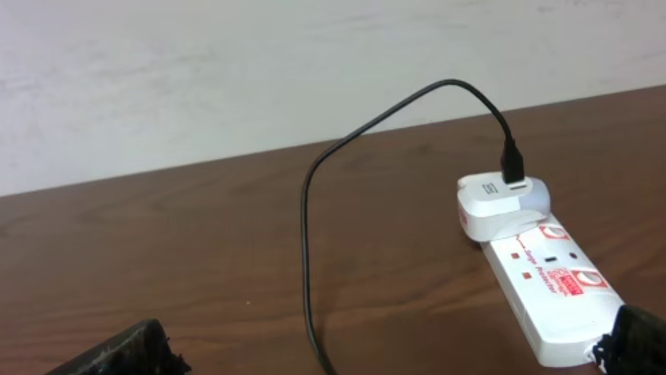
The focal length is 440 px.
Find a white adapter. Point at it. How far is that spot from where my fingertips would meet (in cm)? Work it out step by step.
Where the fingertips would meet: pixel (377, 355), depth ~ 9.5 cm
White adapter: pixel (500, 208), depth ~ 33.0 cm
Forward = object depth - fingertip depth = 33.0 - 9.5 = 23.5 cm
Right of the fingertips ~ 9.2 cm
Down from the fingertips ~ -2.5 cm
Distance = sqrt(forward**2 + right**2 + down**2) = sqrt(23.5**2 + 9.2**2 + (-2.5)**2) = 25.4 cm
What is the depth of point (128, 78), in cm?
55.4
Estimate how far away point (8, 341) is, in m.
0.36
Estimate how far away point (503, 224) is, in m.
0.33
